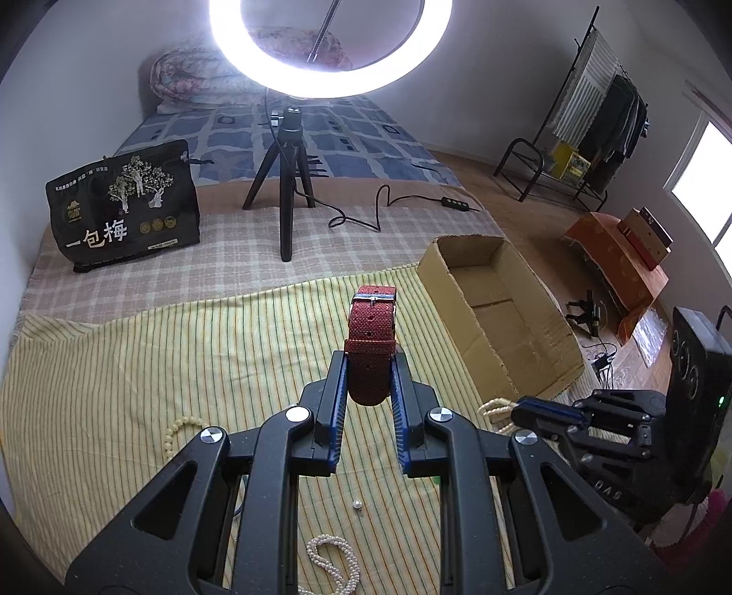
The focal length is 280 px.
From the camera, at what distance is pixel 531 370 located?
0.345m

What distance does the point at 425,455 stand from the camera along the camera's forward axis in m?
0.066

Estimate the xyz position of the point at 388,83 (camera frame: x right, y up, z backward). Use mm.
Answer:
(26, 247, -273)

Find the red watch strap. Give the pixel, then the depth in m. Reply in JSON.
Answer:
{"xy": [369, 361], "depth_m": 0.114}

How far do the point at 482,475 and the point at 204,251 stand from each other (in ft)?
1.313

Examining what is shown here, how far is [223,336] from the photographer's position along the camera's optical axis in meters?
0.279

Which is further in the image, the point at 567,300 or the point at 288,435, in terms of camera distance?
the point at 567,300

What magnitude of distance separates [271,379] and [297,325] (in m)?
0.071

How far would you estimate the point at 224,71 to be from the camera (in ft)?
2.143

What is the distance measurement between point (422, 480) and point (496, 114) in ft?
7.270

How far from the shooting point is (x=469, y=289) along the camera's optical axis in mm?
418

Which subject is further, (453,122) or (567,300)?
(453,122)

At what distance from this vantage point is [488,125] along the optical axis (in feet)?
5.571

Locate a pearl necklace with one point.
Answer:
[331,560]

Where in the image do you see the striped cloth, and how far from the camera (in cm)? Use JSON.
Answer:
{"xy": [160, 366], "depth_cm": 23.2}

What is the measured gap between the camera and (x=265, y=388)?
0.259 metres

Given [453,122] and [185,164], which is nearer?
[185,164]

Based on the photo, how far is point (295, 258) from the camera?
380 millimetres

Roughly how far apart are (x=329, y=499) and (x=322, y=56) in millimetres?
449

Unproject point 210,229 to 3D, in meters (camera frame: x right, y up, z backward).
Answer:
(-0.236, 0.089, -0.372)
